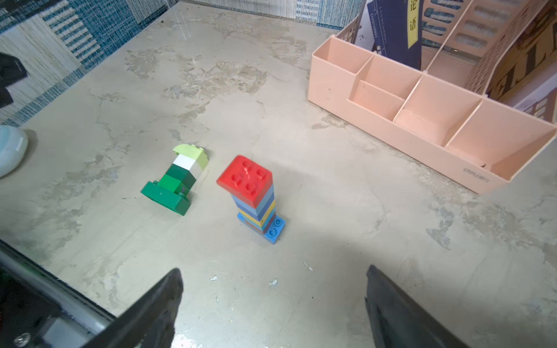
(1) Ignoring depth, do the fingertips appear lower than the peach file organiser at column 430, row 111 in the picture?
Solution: Yes.
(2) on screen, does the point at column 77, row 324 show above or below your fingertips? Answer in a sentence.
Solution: The point at column 77, row 324 appears below the fingertips in the image.
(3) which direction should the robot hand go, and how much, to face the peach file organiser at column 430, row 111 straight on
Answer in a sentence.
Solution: To center the peach file organiser on the tool axis, the gripper moves 25.2 cm to the right and 2.8 cm up.
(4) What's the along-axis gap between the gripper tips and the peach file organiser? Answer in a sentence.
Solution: The forward offset of the peach file organiser from the gripper's fingertips along the gripper's axis is 26.9 cm.
